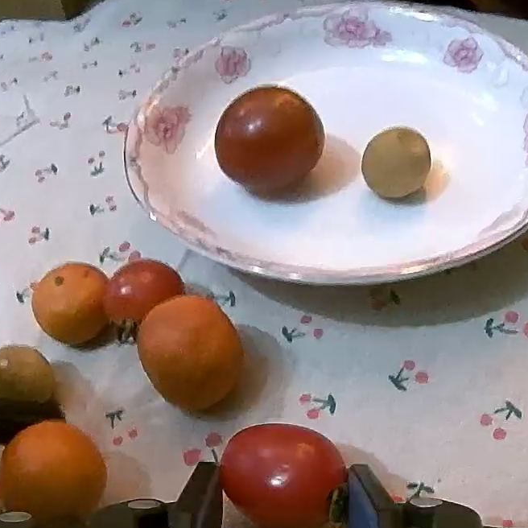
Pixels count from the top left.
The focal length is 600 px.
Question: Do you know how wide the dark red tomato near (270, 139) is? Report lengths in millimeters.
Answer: 43mm

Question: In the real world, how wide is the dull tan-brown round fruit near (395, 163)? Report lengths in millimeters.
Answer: 27mm

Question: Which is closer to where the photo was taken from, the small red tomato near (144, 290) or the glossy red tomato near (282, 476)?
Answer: the glossy red tomato

